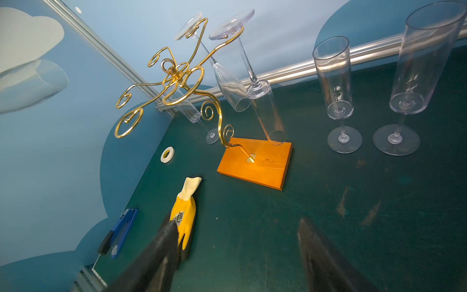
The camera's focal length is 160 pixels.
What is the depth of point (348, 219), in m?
0.314
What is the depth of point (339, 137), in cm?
40.1
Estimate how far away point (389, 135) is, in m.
0.352
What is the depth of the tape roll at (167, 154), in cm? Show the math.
Actual size ≈ 7.6 cm
Edges: (163, 162), (172, 147)
Size in pixels = √((172 − 163)² + (162 − 147)²) = 17 px
Distance from the camera = focal length × actual size / size in pixels = 160 × 7.6 / 17 = 71.5 cm
